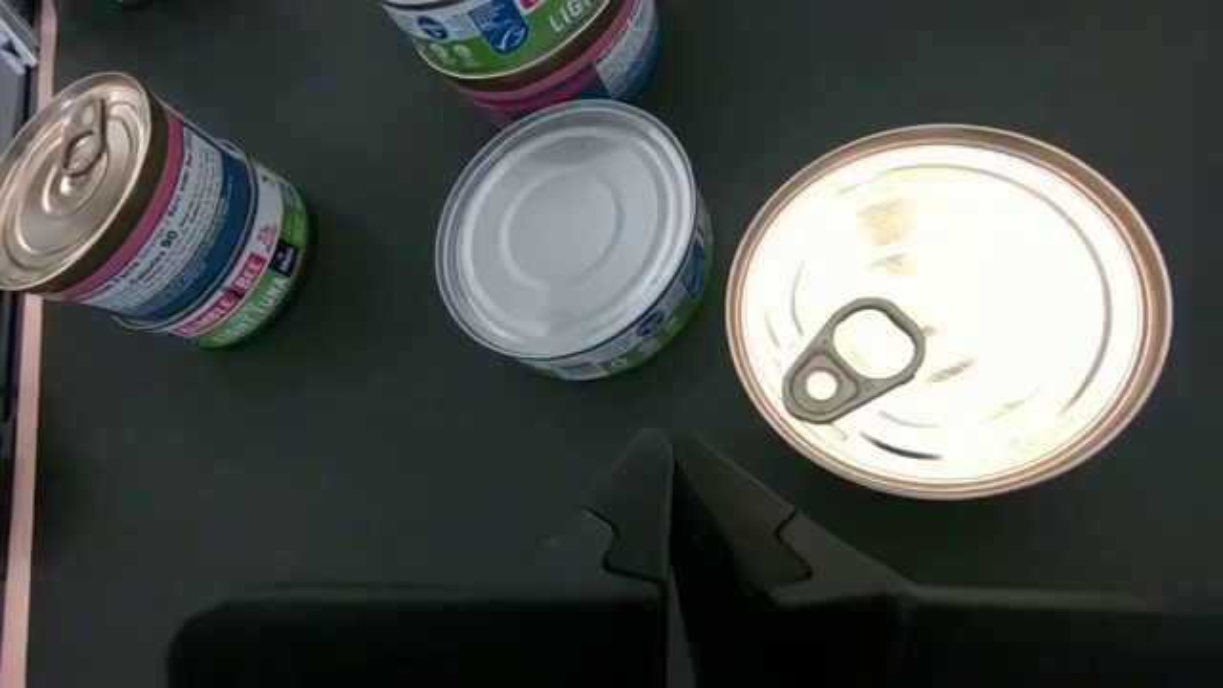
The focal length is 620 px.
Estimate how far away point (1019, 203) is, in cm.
13.3
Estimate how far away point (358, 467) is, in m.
0.23
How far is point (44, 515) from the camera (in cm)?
28.4
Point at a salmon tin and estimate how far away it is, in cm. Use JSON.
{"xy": [576, 241], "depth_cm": 18.2}
